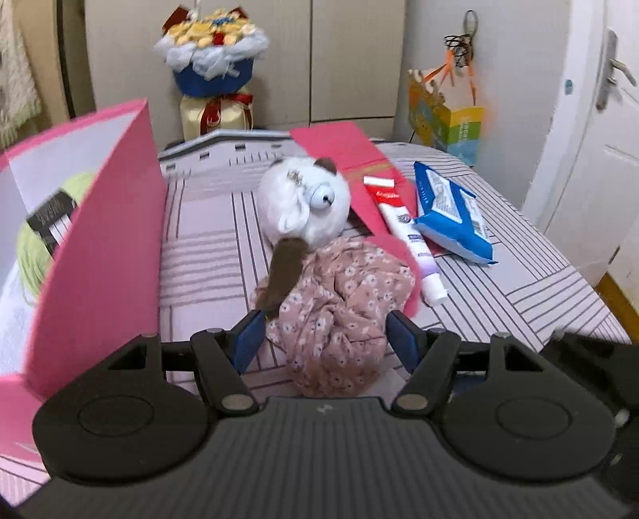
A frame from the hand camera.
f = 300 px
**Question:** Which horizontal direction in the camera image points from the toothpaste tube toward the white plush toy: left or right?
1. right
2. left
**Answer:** 2.

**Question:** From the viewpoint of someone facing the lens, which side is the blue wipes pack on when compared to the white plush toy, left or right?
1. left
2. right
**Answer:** 1.

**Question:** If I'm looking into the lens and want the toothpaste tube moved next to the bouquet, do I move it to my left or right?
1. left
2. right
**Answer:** 2.

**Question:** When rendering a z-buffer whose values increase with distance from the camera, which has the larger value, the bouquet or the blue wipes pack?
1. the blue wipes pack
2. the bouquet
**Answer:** 2.

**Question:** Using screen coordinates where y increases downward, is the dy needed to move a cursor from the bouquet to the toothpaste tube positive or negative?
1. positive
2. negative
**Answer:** 1.

